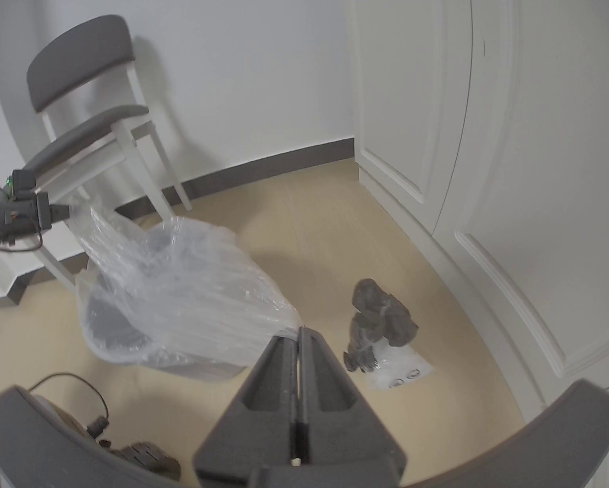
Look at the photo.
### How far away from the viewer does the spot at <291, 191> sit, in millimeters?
754 mm, roughly.

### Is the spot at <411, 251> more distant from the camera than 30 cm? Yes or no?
yes

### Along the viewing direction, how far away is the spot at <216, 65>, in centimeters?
Approximately 50.2 cm.

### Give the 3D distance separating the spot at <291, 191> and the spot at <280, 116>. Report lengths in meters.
Roughly 0.297 m.

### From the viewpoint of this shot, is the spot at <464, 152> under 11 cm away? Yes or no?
no

